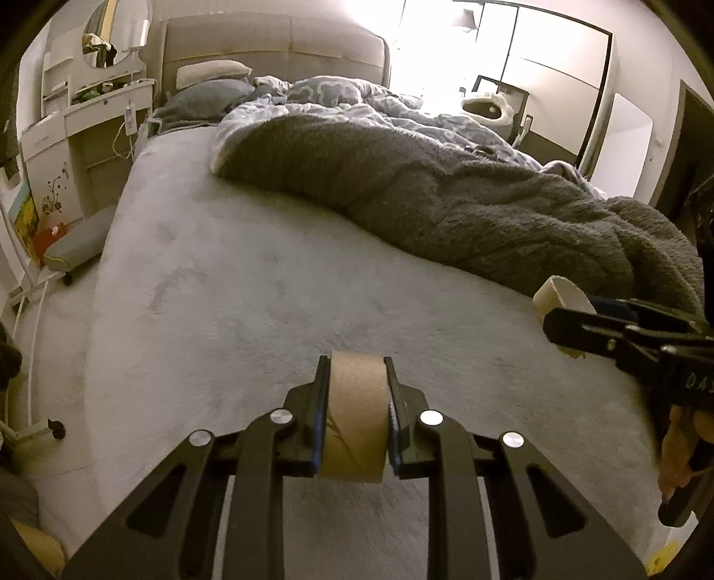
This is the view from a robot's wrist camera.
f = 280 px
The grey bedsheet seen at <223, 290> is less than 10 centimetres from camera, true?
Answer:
no
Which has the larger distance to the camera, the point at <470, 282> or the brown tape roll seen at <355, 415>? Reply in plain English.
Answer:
I think the point at <470, 282>.
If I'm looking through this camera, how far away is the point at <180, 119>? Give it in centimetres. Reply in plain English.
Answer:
Estimated at 65.2 centimetres.
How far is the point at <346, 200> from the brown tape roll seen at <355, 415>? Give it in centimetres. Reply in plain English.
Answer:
Somewhere around 22.8 centimetres.
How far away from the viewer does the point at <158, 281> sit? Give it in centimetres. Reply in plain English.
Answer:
Close to 18.8 centimetres.
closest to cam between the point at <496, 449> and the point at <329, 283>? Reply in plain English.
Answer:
That would be the point at <496, 449>.
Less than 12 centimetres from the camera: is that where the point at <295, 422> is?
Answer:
yes
